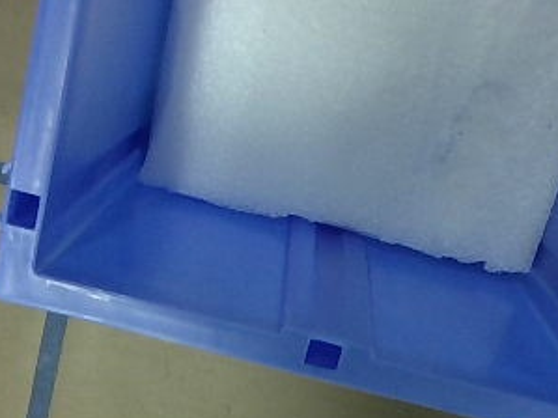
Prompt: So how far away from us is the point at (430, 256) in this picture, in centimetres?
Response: 35.3 centimetres from the camera.

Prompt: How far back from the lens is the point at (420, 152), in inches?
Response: Around 13.4 inches.

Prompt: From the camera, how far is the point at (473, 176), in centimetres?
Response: 34.2 centimetres, roughly.

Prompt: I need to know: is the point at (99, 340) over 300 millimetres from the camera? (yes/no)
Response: yes

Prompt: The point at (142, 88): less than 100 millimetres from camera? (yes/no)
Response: no

